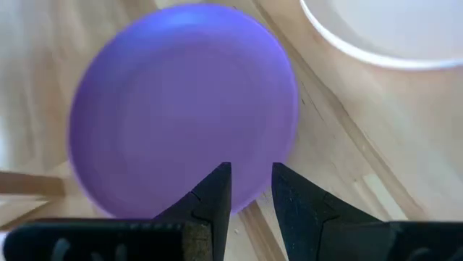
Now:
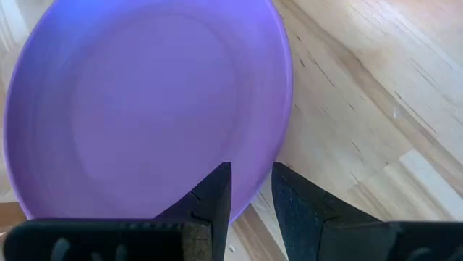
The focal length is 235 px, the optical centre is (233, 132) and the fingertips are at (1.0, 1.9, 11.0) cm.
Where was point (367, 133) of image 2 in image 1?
[343, 157]
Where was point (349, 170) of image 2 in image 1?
[329, 183]
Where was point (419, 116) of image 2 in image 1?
[380, 151]
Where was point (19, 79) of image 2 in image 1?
[85, 81]
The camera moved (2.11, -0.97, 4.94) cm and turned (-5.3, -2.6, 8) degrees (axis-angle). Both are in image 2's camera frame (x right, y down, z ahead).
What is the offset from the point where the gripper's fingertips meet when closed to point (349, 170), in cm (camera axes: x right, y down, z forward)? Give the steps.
In image 1: (329, 183)
Lens distortion: small
Without the rotation = (329, 183) rotated by (5.3, 2.6, -8) degrees = (345, 147)
Disparity in y = 147 - 170 = -23 px
Pixels from centre = 147 - 132 = 15 px
Depth = (focal length * move down - pixels from centre * move ahead) / disparity = (235 * (-0.97) - 15 * 4.94) / (-23) = (-227.95 - 74.1) / (-23) = -302.05 / (-23) = 13.1 cm
Right of the camera = (x - centre x) * depth / focal length = (349 - 233) * 13.1 / 235 = 6.5 cm
Down from the camera = (y - centre y) * depth / focal length = (170 - 132) * 13.1 / 235 = 2.1 cm
From the fingertips = (right, down, depth) - fingertips = (6.5, 2.1, 13.1) - (1.0, 1.9, 11.0) = (5.5, 0.2, 2.1) cm
Between the fingers? no
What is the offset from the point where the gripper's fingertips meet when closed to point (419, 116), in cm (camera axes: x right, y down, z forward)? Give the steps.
In image 1: (380, 151)
Lens distortion: small
Without the rotation = (380, 151) rotated by (5.3, 2.6, -8) degrees = (395, 108)
Disparity in x = 395 - 419 = -24 px
Pixels from centre = 395 - 233 = 162 px
Depth = (focal length * move right - pixels from centre * move ahead) / disparity = (235 * 2.11 - 162 * 4.94) / (-24) = (495.85 - 800.28) / (-24) = -304.43 / (-24) = 12.7 cm
Right of the camera ~ 10.2 cm
Down from the camera ~ -0.9 cm
From the fingertips = (right, down, depth) - fingertips = (10.2, -0.9, 12.7) - (1.0, 1.9, 11.0) = (9.2, -2.8, 1.7) cm
Between the fingers? no
